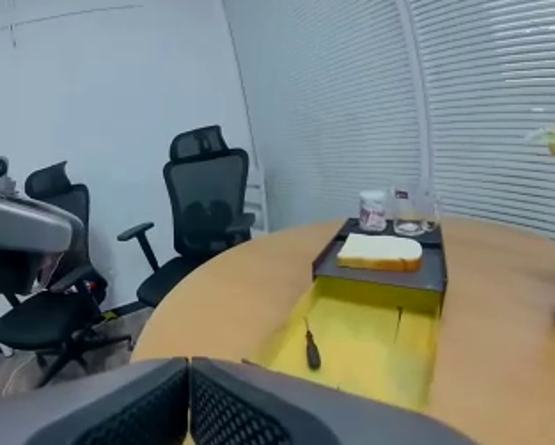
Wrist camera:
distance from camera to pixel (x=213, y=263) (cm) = 67.5
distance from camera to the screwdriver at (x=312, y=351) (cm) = 34.1
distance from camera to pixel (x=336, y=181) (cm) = 131.0
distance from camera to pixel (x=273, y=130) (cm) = 156.7
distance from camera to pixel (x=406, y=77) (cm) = 89.3
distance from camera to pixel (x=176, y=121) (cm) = 159.8
